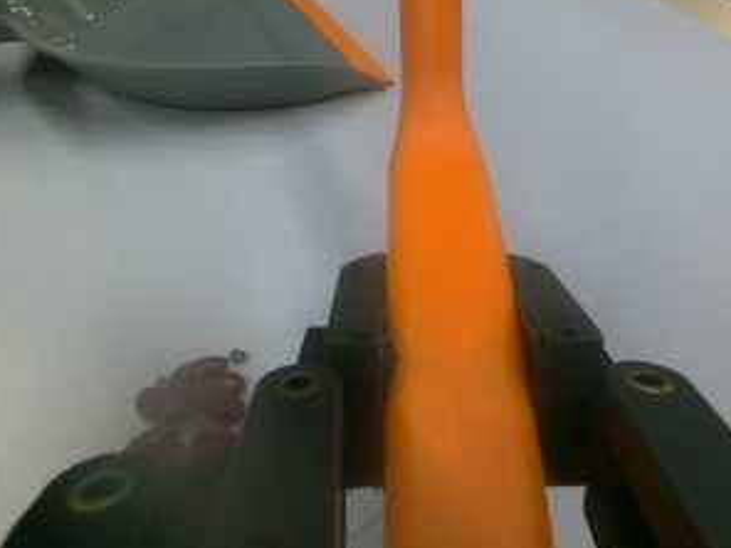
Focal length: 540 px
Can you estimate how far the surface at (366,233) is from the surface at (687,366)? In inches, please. Around 4.4 in.
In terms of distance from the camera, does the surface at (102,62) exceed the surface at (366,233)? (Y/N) Y
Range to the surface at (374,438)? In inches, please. Approximately 3.0 in.
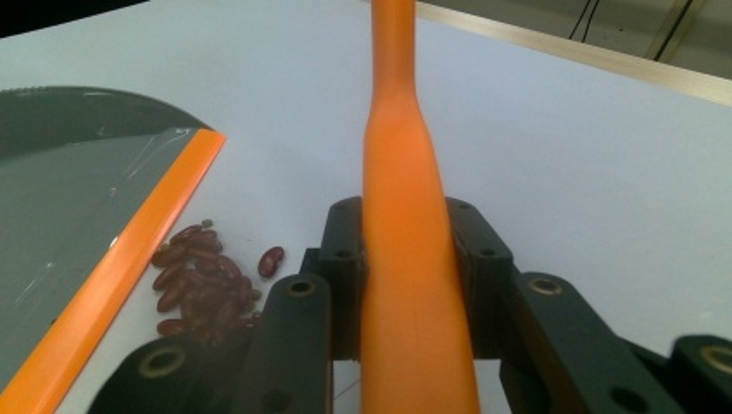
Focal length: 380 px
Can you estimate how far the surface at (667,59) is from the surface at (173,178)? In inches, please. Around 56.7 in.
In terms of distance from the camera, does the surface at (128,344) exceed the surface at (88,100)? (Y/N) N
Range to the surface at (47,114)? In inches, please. Approximately 8.7 in.
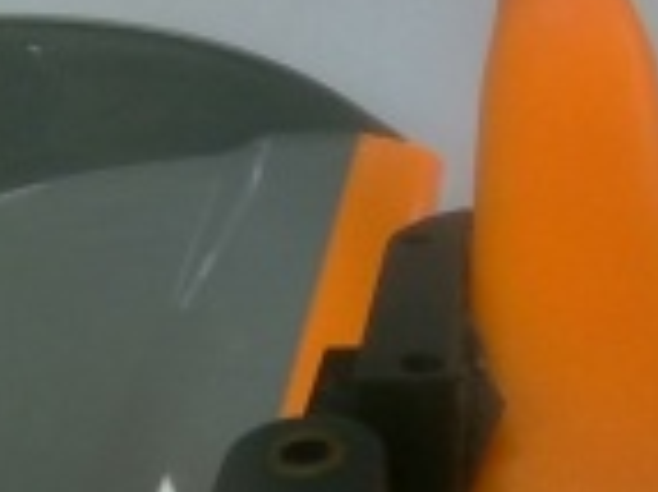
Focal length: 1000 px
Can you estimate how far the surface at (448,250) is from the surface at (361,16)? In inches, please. Around 5.9 in.
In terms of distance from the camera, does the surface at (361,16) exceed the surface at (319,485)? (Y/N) Y
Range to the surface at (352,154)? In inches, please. Approximately 8.1 in.
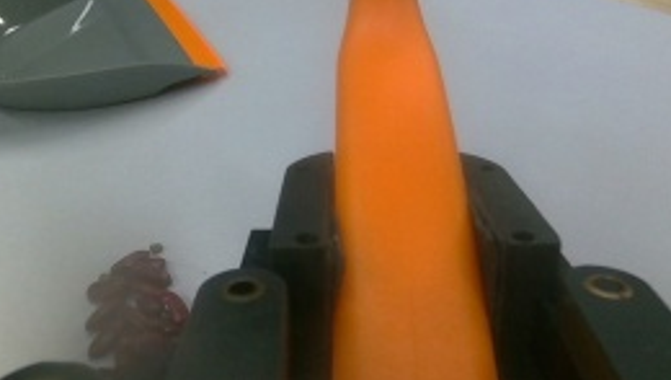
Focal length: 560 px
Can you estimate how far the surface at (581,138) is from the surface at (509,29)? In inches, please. Around 4.0 in.
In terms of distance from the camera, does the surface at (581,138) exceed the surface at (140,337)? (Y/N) Y
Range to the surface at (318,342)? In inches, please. Approximately 3.1 in.
